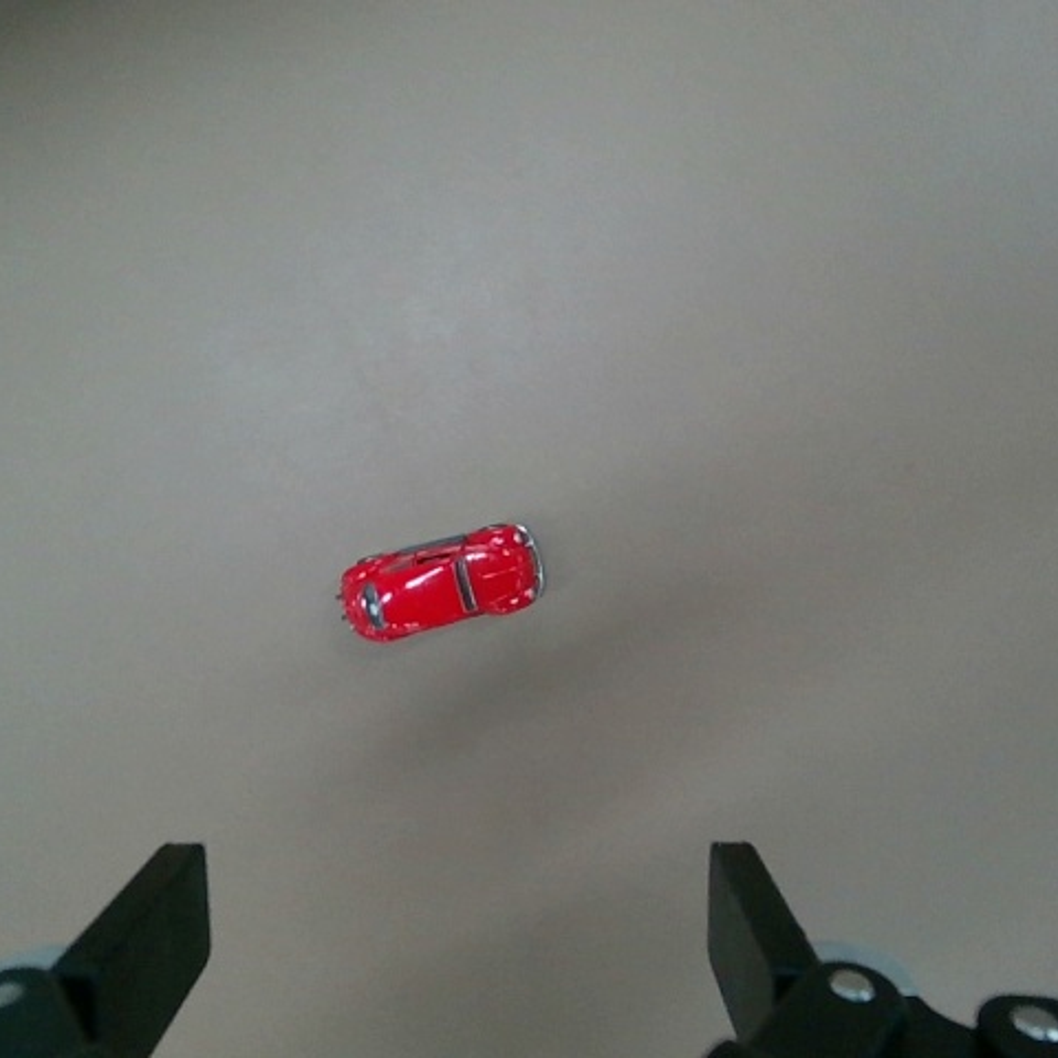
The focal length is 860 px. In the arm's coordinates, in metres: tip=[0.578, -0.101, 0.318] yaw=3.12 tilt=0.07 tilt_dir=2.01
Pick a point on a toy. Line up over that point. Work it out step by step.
Toy: pixel (439, 585)
Spot straight below the gripper: (477, 574)
Error right in the image ≈ -0.020 m
Error up in the image ≈ -0.004 m
Image right, in the arm's axes = (cos(yaw), sin(yaw)) = (cos(3.12), sin(3.12)) = (-1.000, 0.022)
Image up, in the arm's axes = (-sin(yaw), cos(yaw)) = (-0.022, -1.000)
Move = error right * image right + error up * image up = -0.020 * (-1.000, 0.022) + (-0.004) * (-0.022, -1.000) = (0.020, 0.004) m
Target = tip + move = (0.578, -0.101) + (0.020, 0.004) = (0.598, -0.097) m
Distance to move = sqrt(0.020^2 + 0.004^2) = 0.02040 m
Lined up already (within 0.02 m)? 0.02040 >= 0.02, so no
